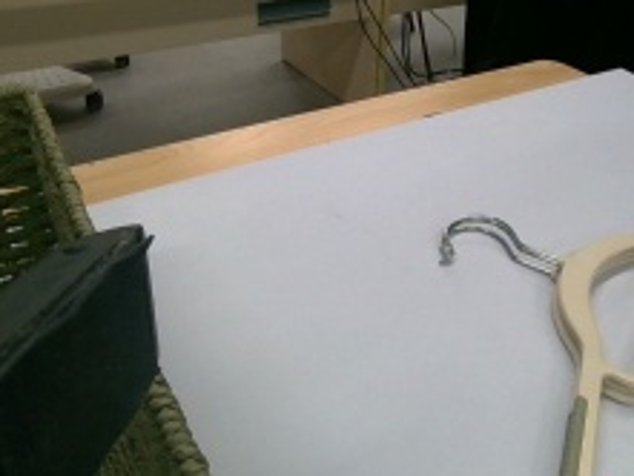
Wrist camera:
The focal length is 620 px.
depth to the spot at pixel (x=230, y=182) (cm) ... 47
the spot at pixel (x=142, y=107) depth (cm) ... 191
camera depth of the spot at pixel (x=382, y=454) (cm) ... 29
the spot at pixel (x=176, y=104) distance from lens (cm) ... 192
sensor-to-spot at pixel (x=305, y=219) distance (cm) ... 44
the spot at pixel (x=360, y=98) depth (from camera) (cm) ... 189
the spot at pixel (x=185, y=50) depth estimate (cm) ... 229
